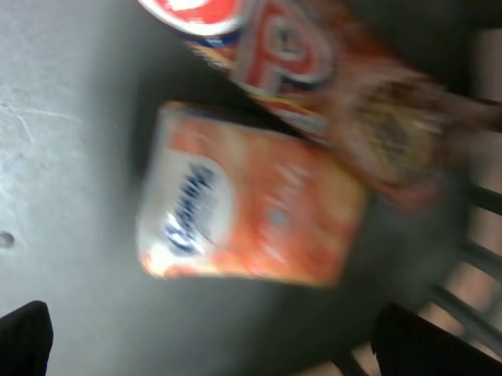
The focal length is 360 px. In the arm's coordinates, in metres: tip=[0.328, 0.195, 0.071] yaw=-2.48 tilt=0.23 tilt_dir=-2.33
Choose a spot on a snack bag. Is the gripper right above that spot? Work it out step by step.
Snack bag: pixel (253, 207)
Spot straight below the gripper: (191, 271)
Gap right in the picture ≈ 0.021 m
Gap up in the picture ≈ 0.020 m
Picture right, in the arm's axes = (cos(yaw), sin(yaw)) = (cos(-2.48), sin(-2.48)) = (-0.789, -0.614)
Picture up, in the arm's axes = (-sin(yaw), cos(yaw)) = (0.614, -0.789)
Move = gap right × picture right + gap up × picture up = 0.021 × (-0.789, -0.614) + 0.020 × (0.614, -0.789) = (-0.004, -0.029) m
Target = tip + move = (0.328, 0.195) + (-0.004, -0.029) = (0.324, 0.166) m
Distance to move = √((-0.004)² + (-0.029)²) = 0.029 m
Lined up (within 0.02 m)? 0.029 ≥ 0.02, so no
